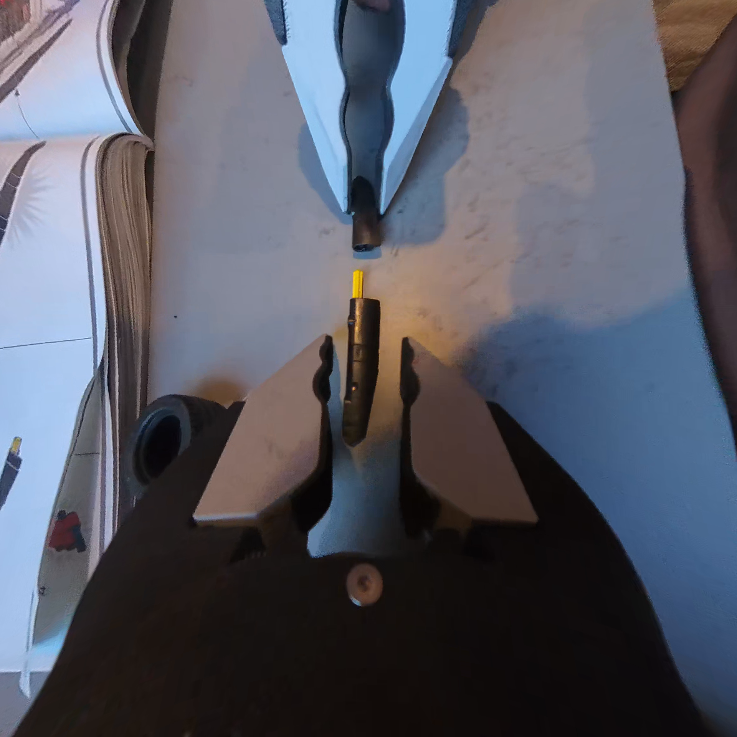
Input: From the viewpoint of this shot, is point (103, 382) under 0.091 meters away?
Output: No
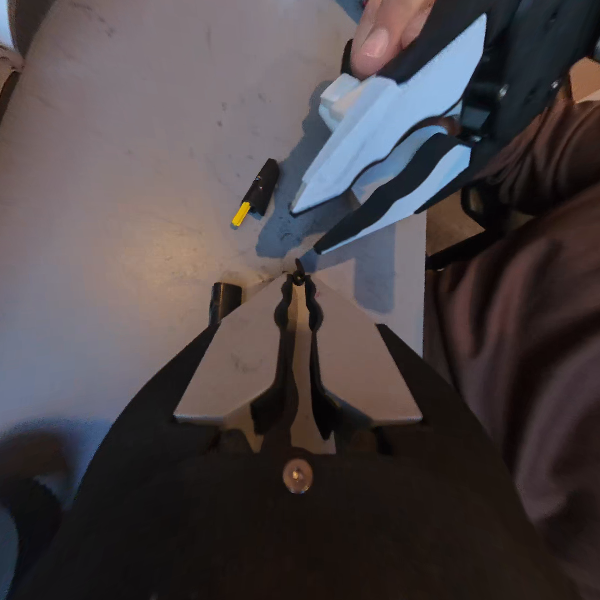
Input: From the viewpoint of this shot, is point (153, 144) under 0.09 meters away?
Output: No
